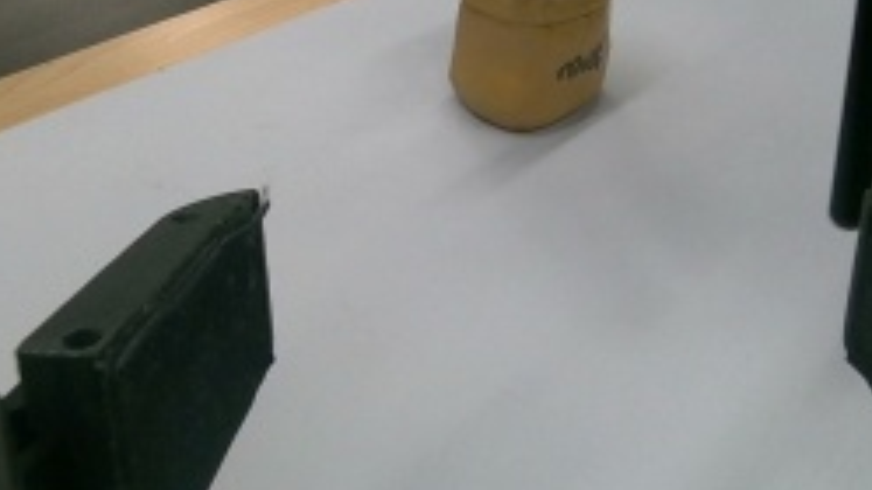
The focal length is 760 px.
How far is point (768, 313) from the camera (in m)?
0.297
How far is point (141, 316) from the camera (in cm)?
6.9
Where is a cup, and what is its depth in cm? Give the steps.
Position in the image: (527, 61)
Opposite edges: (457, 23), (607, 36)
Apparent size = sqrt((607 - 457)^2 + (36 - 23)^2) = 151 px
Physical size: about 7.5 cm
Distance from the camera = focal length * physical size / apparent size = 760 * 7.5 / 151 = 37.7 cm
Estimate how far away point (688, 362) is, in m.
0.278
